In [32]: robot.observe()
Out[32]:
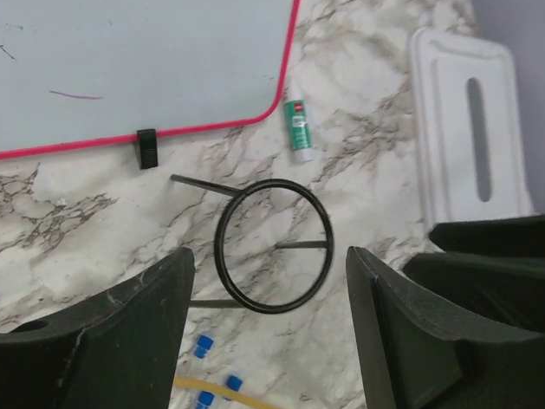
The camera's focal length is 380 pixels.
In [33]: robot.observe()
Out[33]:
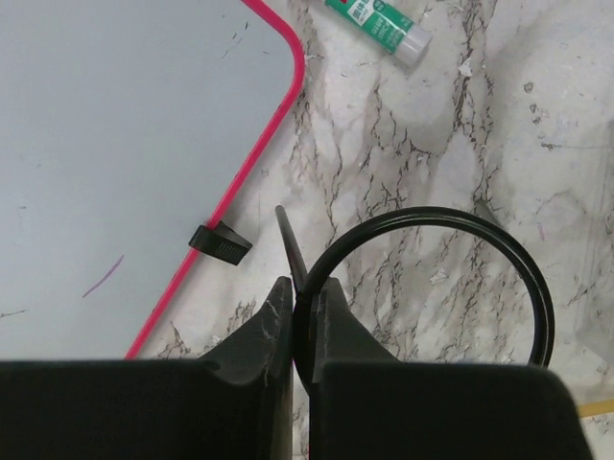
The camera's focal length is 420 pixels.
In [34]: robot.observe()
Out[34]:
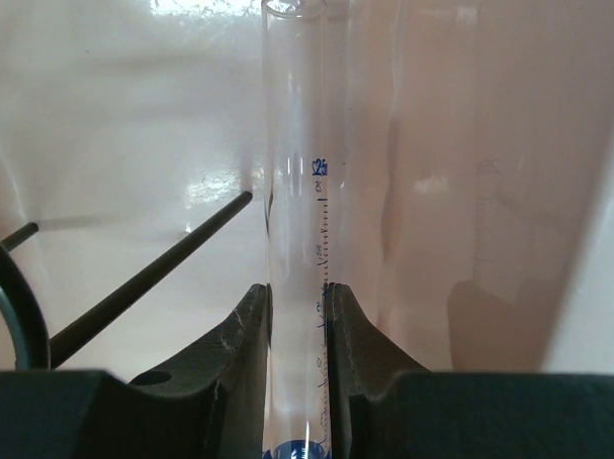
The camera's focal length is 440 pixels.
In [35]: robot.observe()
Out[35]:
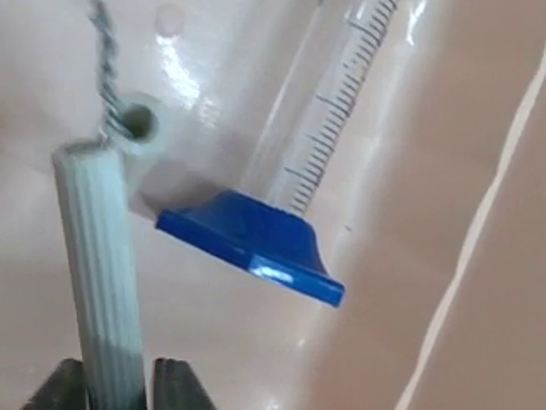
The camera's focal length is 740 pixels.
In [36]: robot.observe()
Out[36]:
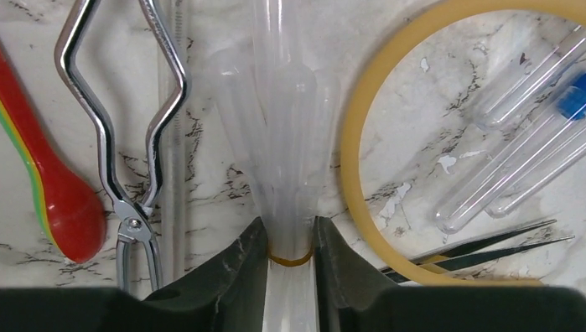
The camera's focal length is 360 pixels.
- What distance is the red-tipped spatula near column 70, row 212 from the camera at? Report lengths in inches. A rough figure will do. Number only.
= 5
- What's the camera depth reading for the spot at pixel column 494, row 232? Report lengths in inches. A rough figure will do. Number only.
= 7
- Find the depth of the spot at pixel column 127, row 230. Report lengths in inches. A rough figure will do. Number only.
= 5
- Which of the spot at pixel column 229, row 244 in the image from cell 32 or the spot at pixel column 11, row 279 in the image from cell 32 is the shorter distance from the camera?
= spot at pixel column 11, row 279 in the image from cell 32
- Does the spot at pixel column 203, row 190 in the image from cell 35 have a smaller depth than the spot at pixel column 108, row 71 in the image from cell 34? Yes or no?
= No.
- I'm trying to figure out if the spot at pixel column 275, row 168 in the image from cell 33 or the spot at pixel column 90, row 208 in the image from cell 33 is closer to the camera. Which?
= spot at pixel column 90, row 208 in the image from cell 33
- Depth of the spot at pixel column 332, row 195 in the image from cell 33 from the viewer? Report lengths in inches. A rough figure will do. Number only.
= 10
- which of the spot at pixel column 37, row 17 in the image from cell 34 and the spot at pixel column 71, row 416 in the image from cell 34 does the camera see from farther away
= spot at pixel column 37, row 17 in the image from cell 34
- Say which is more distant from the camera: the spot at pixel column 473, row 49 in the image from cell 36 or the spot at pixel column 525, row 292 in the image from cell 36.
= spot at pixel column 473, row 49 in the image from cell 36
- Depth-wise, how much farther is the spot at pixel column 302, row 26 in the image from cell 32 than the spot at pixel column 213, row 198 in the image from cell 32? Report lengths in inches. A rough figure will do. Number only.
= 2
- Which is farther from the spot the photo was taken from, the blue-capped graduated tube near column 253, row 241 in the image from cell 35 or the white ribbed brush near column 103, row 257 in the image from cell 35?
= blue-capped graduated tube
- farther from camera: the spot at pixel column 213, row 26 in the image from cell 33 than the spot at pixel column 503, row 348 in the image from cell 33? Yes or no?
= No.
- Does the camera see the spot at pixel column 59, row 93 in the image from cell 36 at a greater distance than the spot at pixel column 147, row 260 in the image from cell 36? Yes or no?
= No.
